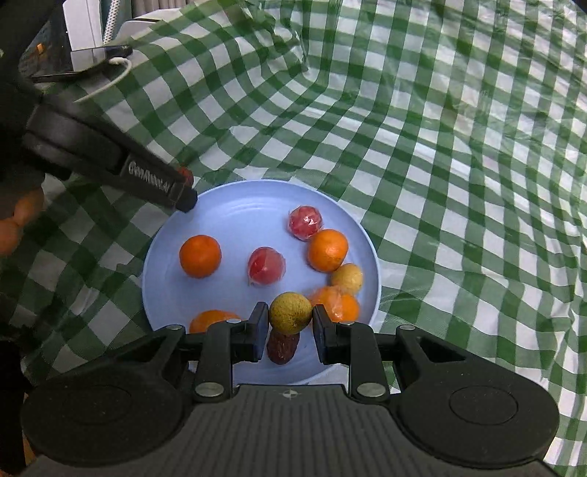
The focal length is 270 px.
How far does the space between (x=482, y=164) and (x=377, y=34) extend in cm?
29.2

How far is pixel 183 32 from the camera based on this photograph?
27.8 cm

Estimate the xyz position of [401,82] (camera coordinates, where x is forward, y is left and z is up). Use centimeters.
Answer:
(39.1, -19.5, 28.6)

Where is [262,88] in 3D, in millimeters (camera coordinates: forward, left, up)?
(399, 47, 259)

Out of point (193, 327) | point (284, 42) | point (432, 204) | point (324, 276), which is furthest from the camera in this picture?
point (284, 42)

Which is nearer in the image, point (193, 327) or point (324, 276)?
point (193, 327)

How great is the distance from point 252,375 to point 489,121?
0.525 metres

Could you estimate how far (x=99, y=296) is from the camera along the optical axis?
20.5 centimetres

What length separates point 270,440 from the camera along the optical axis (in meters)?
0.042

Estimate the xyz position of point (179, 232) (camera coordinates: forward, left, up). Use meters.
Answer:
(0.245, 0.105, 0.013)

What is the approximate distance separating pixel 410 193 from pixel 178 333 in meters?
0.312

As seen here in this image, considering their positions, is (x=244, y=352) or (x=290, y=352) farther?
(x=290, y=352)

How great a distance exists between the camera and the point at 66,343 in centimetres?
16.2

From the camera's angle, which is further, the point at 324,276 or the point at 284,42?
the point at 284,42

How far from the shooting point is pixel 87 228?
0.223 metres

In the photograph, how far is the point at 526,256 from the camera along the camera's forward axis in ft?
0.862

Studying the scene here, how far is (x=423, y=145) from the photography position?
378 millimetres

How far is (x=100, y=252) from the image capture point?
0.771 feet

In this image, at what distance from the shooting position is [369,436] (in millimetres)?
42

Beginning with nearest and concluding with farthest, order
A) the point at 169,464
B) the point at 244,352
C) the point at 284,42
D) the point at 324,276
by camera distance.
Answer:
1. the point at 169,464
2. the point at 244,352
3. the point at 324,276
4. the point at 284,42

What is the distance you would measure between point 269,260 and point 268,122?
25.1 cm

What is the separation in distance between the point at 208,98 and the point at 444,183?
346 mm

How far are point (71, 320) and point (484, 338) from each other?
38.9cm
